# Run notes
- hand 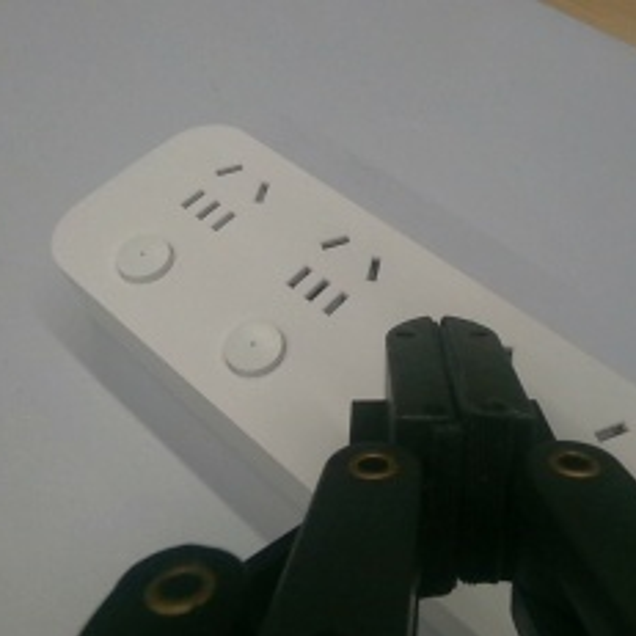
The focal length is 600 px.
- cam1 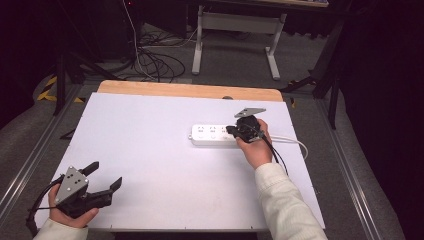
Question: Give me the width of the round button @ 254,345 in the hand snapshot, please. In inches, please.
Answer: 0.5 inches

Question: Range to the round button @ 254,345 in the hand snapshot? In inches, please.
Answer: 5.6 inches

